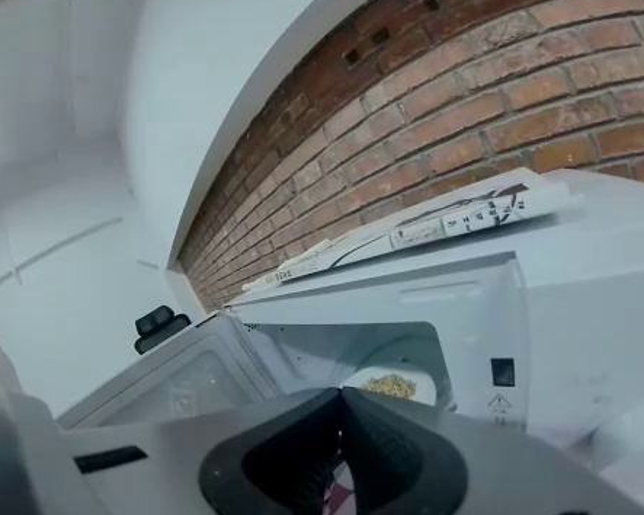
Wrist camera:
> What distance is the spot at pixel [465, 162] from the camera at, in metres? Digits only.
0.334
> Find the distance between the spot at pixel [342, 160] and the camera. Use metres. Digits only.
0.504
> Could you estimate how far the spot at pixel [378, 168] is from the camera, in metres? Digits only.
0.451
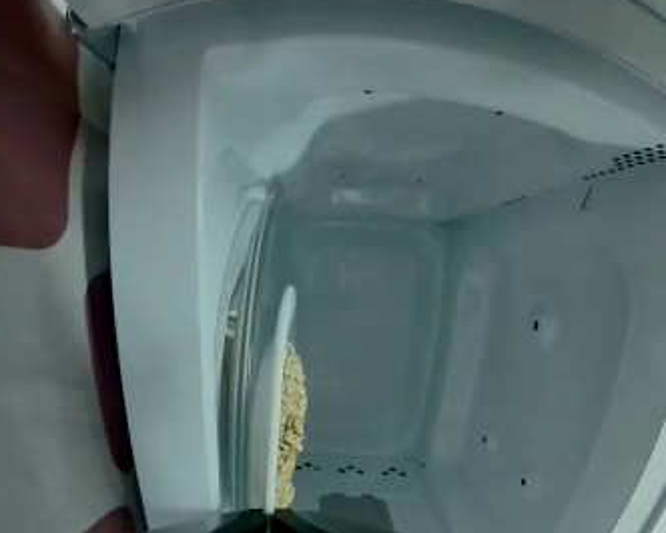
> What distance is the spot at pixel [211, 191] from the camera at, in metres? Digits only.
0.104
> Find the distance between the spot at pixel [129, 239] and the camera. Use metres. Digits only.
0.080
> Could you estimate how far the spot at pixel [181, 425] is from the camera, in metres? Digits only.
0.085
